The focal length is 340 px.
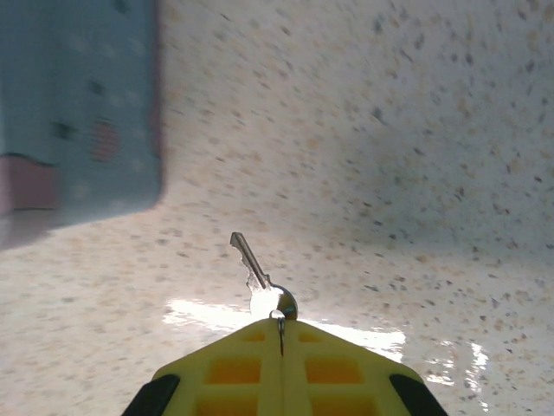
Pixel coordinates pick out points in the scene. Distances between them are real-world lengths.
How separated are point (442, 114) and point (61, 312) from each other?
209 mm

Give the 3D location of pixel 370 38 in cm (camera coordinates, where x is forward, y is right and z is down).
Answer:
(12.5, 3.4, -6.4)

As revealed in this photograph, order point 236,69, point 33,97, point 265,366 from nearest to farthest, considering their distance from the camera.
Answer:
point 265,366 < point 33,97 < point 236,69

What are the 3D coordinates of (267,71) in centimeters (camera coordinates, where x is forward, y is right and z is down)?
(13.7, -0.5, -5.7)

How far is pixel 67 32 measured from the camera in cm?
9.9

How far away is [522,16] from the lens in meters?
0.11

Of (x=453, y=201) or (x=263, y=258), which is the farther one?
(x=263, y=258)

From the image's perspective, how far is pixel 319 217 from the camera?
139mm

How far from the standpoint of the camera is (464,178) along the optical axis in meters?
0.12

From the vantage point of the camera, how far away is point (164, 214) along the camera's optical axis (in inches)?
6.23

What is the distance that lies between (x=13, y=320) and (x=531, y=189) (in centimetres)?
26.4

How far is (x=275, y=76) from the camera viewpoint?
13.6 centimetres

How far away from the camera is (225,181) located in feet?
0.48

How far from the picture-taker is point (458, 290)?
12.8 centimetres

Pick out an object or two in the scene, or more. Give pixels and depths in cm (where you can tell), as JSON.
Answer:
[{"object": "thin silver key", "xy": [258, 280]}, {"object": "tin", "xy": [73, 113], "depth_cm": 10.2}]

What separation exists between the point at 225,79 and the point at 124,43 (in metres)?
0.04

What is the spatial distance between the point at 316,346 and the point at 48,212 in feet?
0.27
